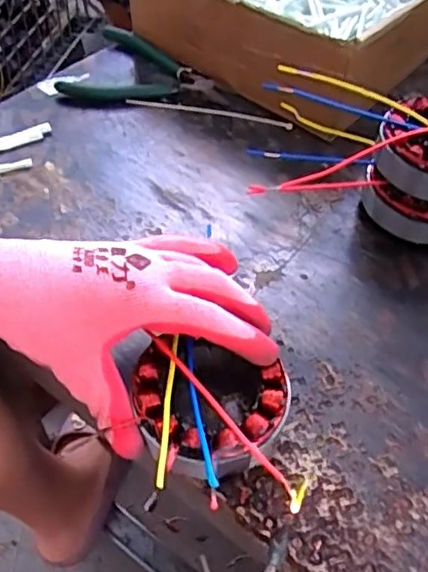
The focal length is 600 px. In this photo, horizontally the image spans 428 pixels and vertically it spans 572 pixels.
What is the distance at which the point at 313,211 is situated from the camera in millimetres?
473

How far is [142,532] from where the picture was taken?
705mm

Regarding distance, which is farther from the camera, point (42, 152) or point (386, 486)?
point (42, 152)

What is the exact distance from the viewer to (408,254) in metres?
0.449

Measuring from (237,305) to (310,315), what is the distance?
0.086 metres

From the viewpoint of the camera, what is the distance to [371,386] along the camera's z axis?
14.70 inches

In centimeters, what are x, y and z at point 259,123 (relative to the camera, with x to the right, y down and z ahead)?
(4.1, -14.3, 53.6)

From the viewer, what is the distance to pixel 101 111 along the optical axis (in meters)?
0.536

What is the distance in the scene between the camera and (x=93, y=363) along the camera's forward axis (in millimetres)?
309

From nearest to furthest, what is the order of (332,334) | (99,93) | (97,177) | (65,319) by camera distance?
(65,319), (332,334), (97,177), (99,93)

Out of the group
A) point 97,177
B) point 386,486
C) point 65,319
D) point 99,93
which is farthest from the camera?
point 99,93

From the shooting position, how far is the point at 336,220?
465 mm

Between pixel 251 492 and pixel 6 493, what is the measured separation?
28.4 cm

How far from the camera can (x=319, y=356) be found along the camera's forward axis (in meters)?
0.385

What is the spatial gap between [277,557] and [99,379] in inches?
4.88

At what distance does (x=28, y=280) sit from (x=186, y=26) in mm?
341

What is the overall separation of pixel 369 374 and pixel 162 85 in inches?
12.72

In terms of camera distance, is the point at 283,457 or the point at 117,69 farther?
the point at 117,69

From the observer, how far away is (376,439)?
0.352 meters

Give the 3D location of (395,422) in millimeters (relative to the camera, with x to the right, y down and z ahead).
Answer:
(110, 83, 359)

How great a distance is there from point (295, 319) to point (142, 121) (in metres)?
0.238

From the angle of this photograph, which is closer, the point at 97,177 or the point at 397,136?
the point at 397,136

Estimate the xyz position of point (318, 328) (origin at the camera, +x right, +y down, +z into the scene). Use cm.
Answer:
(7.0, 2.9, 40.0)
